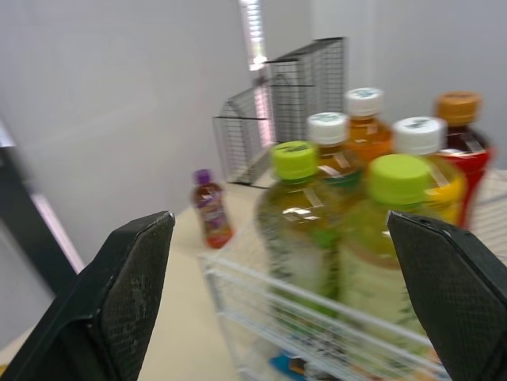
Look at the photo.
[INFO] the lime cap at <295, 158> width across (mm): 28
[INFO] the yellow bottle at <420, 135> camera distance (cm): 20
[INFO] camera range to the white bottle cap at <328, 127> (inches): 9
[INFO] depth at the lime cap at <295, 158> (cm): 19
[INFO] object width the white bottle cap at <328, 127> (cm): 3
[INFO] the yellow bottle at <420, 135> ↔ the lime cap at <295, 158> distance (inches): 3
